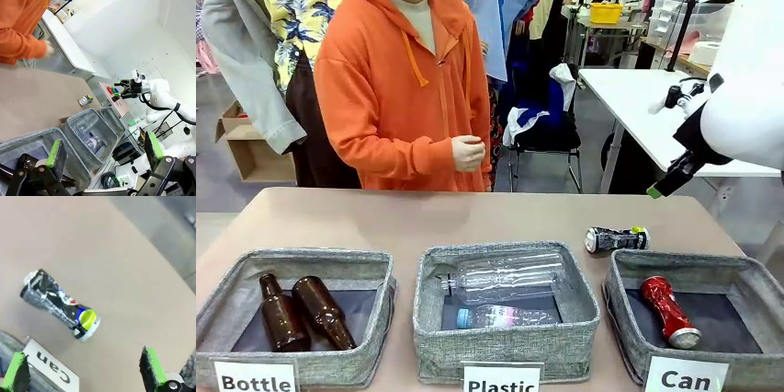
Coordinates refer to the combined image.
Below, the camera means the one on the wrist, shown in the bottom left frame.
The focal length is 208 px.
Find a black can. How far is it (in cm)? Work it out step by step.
Location: (60, 305)
Edge pixels: (25, 278), (93, 333)
Apparent size = √((93 − 25)² + (333 − 278)²) = 87 px
Actual size ≈ 13.4 cm
Depth = focal length × actual size / apparent size = 208 × 13.4 / 87 = 32.0 cm
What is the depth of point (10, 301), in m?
0.343
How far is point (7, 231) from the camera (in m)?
0.347
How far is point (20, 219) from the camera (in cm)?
35.3
